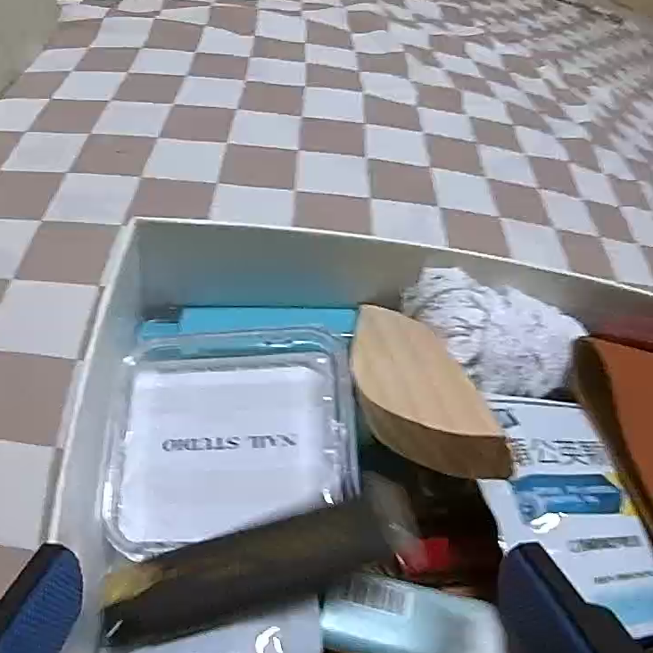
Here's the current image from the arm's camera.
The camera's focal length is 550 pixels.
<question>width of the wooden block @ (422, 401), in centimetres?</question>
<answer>3.2 cm</answer>
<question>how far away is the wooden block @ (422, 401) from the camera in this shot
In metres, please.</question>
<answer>0.146 m</answer>
